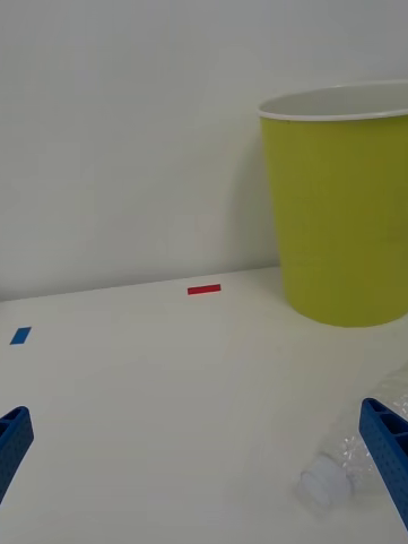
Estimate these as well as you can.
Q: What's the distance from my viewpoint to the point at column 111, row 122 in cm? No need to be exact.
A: 55 centimetres
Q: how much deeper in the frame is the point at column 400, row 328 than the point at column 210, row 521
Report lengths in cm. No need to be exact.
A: 18 centimetres
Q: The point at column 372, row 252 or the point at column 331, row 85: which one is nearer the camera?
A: the point at column 372, row 252
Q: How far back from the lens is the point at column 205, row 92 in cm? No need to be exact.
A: 54 centimetres
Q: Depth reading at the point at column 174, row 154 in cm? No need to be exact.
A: 57 centimetres
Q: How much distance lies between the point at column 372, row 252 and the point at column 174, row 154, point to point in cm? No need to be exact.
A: 28 centimetres
